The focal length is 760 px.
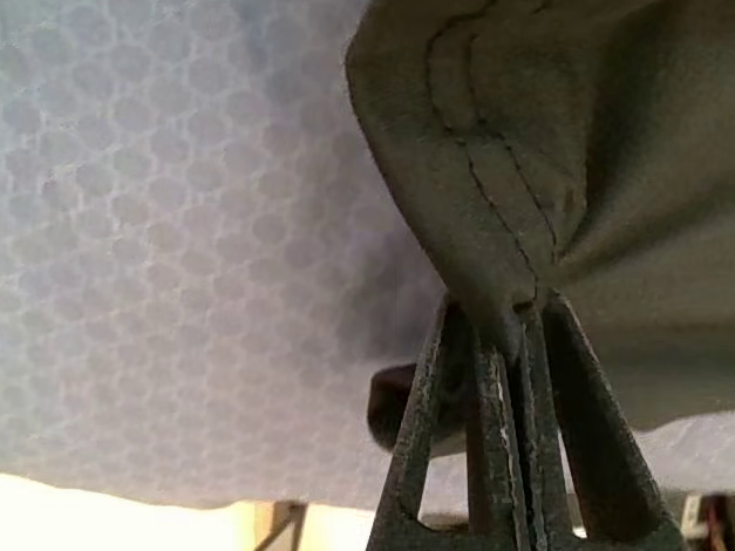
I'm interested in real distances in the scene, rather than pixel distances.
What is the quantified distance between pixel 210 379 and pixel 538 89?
0.302 feet

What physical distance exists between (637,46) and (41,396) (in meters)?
0.144

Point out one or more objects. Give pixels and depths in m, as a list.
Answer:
- shirt [503, 235]: 0.121 m

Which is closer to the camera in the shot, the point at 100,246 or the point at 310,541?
the point at 100,246

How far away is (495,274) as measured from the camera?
0.116 meters

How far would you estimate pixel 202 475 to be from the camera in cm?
19.4

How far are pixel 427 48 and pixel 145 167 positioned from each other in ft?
0.184

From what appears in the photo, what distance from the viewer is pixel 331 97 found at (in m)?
0.142

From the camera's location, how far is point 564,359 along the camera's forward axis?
4.36 inches

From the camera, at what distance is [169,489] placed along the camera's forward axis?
20.2 centimetres

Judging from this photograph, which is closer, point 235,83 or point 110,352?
point 235,83

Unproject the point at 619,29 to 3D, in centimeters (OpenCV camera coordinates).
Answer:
(4.4, -4.2, 13.3)

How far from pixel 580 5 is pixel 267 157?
0.199 feet

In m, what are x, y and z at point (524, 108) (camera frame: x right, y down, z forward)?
(0.027, -0.029, 0.133)

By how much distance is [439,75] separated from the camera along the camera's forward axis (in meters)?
0.129

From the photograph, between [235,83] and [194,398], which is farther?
[194,398]

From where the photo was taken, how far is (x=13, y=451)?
0.616ft

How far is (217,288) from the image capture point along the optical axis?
0.157 m
